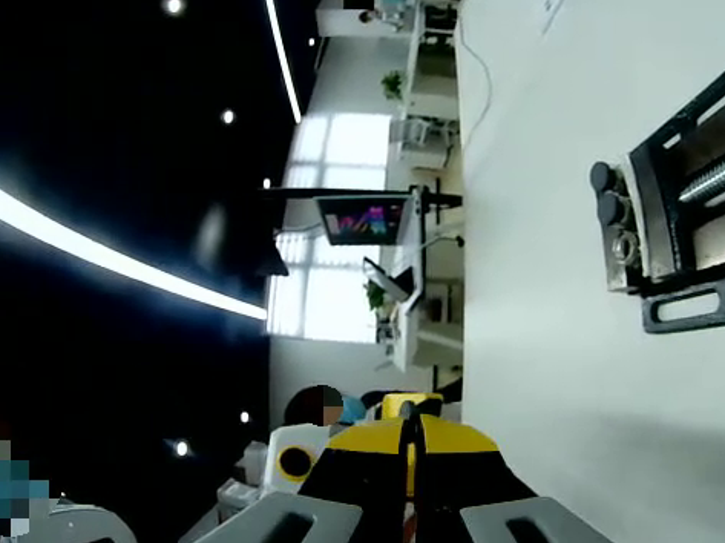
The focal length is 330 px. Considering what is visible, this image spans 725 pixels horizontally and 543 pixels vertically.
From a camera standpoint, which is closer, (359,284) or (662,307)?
(662,307)

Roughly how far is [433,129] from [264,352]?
3.785 m

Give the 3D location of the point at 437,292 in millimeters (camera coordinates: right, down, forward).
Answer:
(971, 273, 4139)

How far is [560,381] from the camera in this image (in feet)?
0.884

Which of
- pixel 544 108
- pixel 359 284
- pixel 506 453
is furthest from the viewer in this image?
pixel 359 284

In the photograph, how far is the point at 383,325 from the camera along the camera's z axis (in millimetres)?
3612

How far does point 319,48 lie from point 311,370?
16.260 ft

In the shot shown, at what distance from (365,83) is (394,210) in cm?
455.1

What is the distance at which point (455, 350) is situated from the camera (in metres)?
2.939

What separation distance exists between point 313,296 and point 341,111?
9.023 feet

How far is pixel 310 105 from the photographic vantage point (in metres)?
4.496

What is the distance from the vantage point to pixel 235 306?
3.036 m

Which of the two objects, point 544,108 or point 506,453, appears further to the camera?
point 506,453

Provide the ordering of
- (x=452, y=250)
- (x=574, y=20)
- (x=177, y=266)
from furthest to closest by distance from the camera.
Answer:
(x=452, y=250), (x=177, y=266), (x=574, y=20)

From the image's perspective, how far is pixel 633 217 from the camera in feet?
0.442

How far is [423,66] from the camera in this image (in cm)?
315.2

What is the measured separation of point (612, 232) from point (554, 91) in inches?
9.43

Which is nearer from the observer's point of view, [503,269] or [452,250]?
[503,269]

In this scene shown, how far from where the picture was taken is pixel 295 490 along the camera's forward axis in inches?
7.16

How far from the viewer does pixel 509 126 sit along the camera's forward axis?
1.441 ft

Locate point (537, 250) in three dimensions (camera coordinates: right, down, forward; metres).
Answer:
(0.208, -0.024, 0.348)

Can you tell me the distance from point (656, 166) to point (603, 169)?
0.114 feet

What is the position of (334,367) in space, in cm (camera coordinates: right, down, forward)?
(-39.6, 131.0, 432.6)
